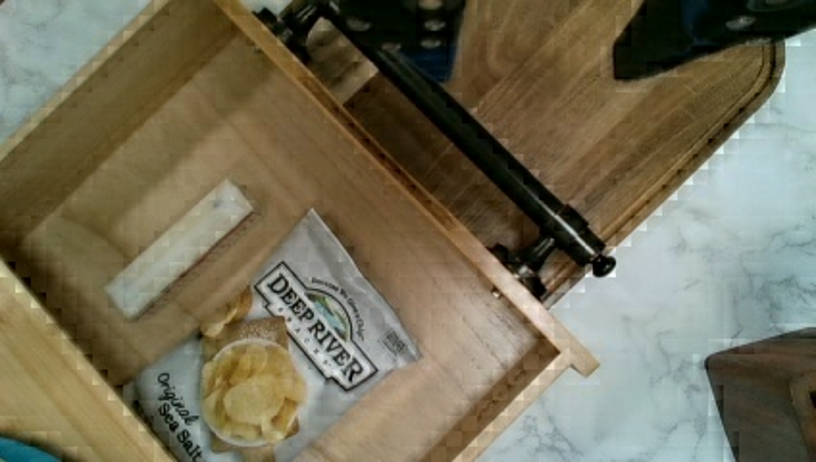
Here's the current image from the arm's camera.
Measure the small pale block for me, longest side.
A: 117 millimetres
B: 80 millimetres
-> A
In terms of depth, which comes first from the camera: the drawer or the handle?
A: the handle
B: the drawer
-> A
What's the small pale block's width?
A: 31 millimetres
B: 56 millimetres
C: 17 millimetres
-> A
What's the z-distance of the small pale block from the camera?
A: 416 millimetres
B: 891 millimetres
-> A
